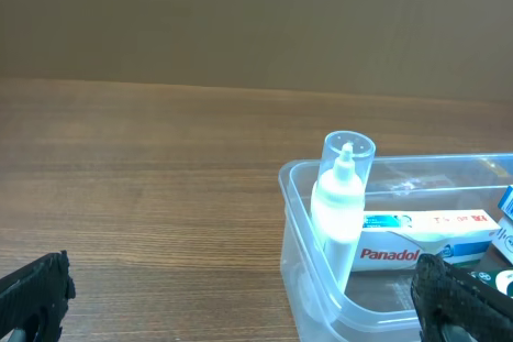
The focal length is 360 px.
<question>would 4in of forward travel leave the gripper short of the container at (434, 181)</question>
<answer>yes</answer>
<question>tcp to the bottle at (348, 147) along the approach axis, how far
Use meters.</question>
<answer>0.116</answer>
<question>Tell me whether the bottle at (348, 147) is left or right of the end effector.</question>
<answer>right</answer>
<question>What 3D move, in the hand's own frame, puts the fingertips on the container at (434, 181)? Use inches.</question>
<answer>right by 6.7, down by 3.8, forward by 7.8</answer>
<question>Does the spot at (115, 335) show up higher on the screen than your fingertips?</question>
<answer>no</answer>
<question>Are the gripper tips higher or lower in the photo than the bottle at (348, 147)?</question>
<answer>lower</answer>
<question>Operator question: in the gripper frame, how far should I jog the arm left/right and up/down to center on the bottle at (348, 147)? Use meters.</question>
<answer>right by 0.062, down by 0.021</answer>
